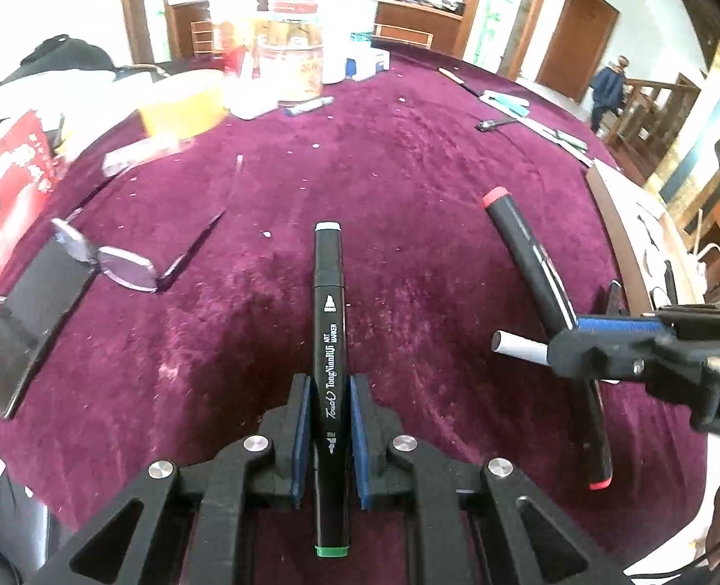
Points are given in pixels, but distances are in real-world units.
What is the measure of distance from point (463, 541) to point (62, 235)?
0.942 ft

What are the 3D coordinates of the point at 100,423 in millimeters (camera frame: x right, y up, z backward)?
(-153, -79, -129)

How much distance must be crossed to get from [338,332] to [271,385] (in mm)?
70

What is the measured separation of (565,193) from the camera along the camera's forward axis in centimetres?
34.5

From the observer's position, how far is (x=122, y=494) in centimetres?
4.7

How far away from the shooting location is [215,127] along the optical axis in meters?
0.293

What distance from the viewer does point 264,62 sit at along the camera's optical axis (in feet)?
0.939

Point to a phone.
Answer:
(33, 318)

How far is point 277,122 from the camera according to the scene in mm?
309

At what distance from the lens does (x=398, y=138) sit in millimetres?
323

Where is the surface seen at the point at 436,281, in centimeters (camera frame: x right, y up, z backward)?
(5.6, 0.9, -22.6)

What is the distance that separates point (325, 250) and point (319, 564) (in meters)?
0.163

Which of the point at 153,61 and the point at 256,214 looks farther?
the point at 153,61

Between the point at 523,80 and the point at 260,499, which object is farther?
the point at 523,80

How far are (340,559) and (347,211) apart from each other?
0.242 meters

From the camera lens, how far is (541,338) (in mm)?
218

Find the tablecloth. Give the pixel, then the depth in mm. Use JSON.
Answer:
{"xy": [396, 170], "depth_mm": 289}

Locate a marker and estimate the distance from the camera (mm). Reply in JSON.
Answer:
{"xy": [329, 354], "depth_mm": 119}

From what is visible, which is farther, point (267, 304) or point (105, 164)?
point (105, 164)

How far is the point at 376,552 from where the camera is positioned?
127 millimetres
